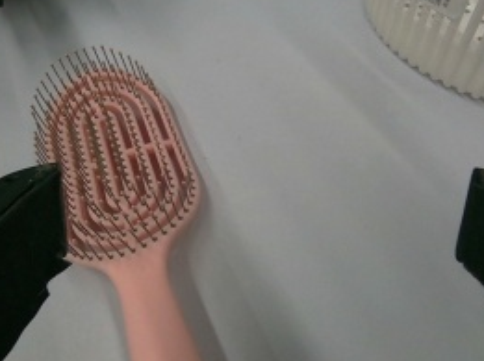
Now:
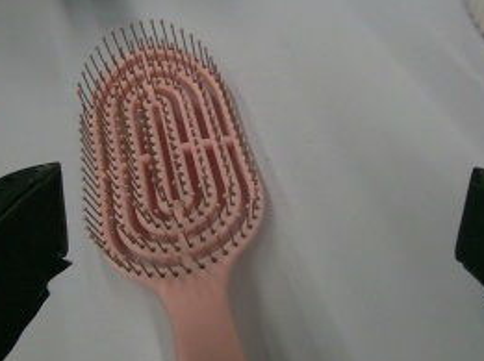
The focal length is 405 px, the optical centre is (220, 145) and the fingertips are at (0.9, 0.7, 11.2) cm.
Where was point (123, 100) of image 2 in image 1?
[73, 118]
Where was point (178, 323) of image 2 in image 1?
[125, 295]
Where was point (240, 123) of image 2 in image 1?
[178, 128]
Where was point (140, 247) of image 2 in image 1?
[91, 237]
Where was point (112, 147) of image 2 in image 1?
[65, 158]
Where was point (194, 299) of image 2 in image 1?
[139, 273]
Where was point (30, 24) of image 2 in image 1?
out of view
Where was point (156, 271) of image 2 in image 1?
[106, 254]
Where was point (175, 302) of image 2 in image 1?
[122, 277]
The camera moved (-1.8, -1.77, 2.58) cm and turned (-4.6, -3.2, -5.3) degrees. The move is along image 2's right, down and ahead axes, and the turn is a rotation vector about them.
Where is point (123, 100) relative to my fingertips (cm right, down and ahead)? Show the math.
Same point in image 1: (73, 118)
Lens distortion: small
Without the rotation = (73, 118) rotated by (4.6, 3.2, 5.3) degrees = (101, 74)
Disparity in y = 74 - 100 = -26 px
Pixels from centre = 74 - 145 = -71 px
Depth = (focal length * move down - pixels from centre * move ahead) / disparity = (405 * (-1.77) - (-71) * 2.58) / (-26) = (-716.85 - (-183.18)) / (-26) = -533.67 / (-26) = 20.5 cm
Right of the camera = (x - centre x) * depth / focal length = (123 - 220) * 20.5 / 405 = -4.9 cm
Down from the camera = (y - centre y) * depth / focal length = (100 - 145) * 20.5 / 405 = -2.3 cm
From the fingertips = (right, down, depth) - fingertips = (-4.9, -2.3, 20.5) - (0.9, 0.7, 11.2) = (-5.8, -3.0, 9.3) cm
If I closed now, would that point be between the fingertips? no
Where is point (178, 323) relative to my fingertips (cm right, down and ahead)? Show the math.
Same point in image 1: (125, 295)
Lens distortion: small
Without the rotation = (125, 295) rotated by (4.6, 3.2, 5.3) degrees = (139, 250)
Disparity in y = 250 - 323 = -73 px
Pixels from centre = 250 - 145 = 105 px
Depth = (focal length * move down - pixels from centre * move ahead) / disparity = (405 * (-1.77) - 105 * 2.58) / (-73) = (-716.85 - 270.9) / (-73) = -987.75 / (-73) = 13.5 cm
Right of the camera = (x - centre x) * depth / focal length = (178 - 220) * 13.5 / 405 = -1.4 cm
Down from the camera = (y - centre y) * depth / focal length = (323 - 145) * 13.5 / 405 = 5.9 cm
From the fingertips = (right, down, depth) - fingertips = (-1.4, 5.9, 13.5) - (0.9, 0.7, 11.2) = (-2.3, 5.2, 2.3) cm
If I closed now, would that point be between the fingertips? no
